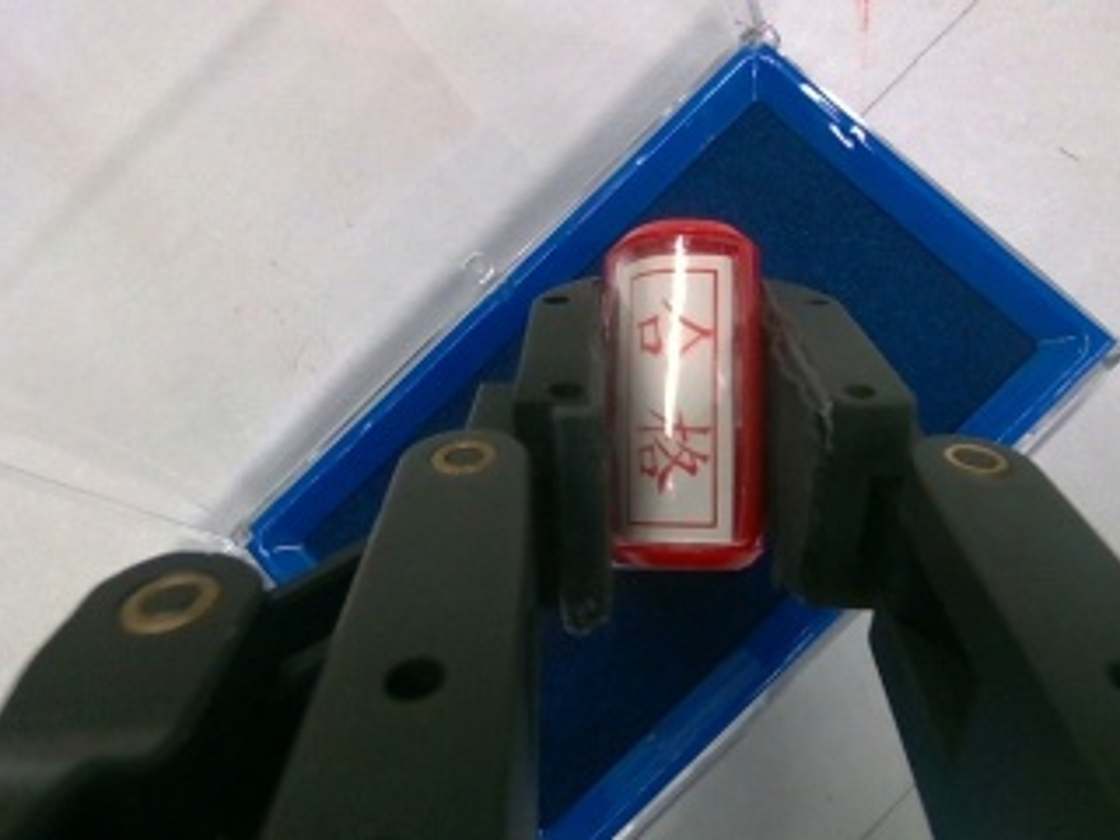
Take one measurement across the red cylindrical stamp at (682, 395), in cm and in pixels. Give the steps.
True span ≈ 4.7 cm
Edges: (682, 222), (682, 568)
Span in pixels = 568 - 222 = 346 px
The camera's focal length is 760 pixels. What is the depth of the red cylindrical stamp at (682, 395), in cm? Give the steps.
Depth = focal length × true span / span in pixels = 760 × 4.7 / 346 = 10.3 cm
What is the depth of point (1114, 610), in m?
0.060
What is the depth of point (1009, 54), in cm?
14.8
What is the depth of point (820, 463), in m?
0.084
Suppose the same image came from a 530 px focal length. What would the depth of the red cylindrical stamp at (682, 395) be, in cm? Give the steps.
Depth = focal length × true span / span in pixels = 530 × 4.7 / 346 = 7.2 cm
